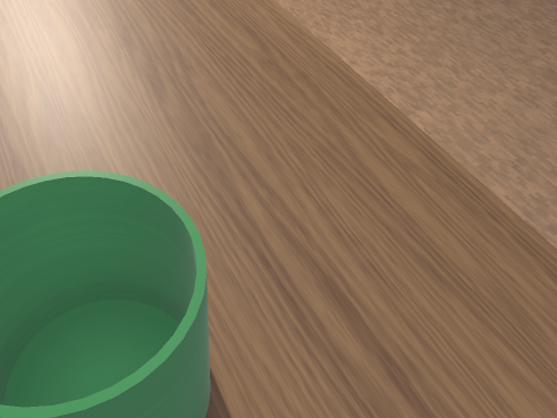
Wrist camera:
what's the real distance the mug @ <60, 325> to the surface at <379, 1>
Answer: 2.410 metres
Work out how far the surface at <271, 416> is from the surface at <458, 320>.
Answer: 0.099 metres
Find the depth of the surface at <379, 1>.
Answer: 2.358 metres
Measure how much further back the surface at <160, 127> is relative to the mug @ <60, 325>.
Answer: 0.104 metres
